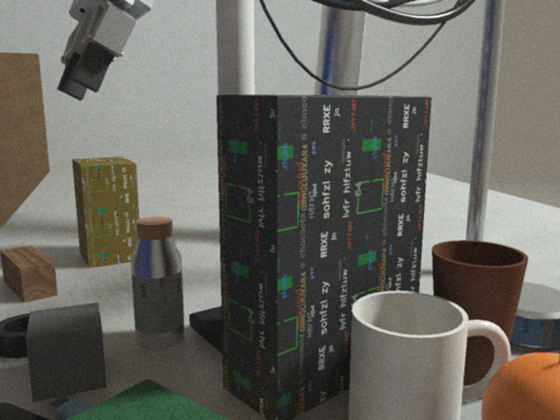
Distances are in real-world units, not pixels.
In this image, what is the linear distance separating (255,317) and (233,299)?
0.025 m

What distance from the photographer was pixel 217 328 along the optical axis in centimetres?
46.5

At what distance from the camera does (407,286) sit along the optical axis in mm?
422

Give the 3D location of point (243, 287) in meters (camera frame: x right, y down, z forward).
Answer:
(-0.024, 0.053, 0.358)

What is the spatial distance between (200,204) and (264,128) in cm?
74.3

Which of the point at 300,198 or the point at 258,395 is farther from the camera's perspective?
the point at 258,395

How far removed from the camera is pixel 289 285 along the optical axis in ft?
1.102

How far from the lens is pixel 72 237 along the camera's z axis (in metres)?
0.808

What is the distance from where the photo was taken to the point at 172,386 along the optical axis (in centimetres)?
40.3

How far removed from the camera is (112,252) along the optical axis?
680mm

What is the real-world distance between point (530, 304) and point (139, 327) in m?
0.344

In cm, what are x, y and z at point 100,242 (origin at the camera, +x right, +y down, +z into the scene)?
(-22.4, 4.0, 67.1)

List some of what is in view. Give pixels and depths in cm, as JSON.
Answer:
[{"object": "bottle", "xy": [157, 285], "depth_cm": 44.7}, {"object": "box", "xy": [106, 209], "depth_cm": 66.6}, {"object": "block", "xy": [28, 273], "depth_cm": 56.1}]

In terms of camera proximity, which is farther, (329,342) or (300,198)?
(329,342)

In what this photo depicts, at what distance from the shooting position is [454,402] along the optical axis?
31.8cm

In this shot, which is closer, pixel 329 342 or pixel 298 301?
pixel 298 301

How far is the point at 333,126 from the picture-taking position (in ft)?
1.106

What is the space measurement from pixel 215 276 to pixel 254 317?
11.58 inches
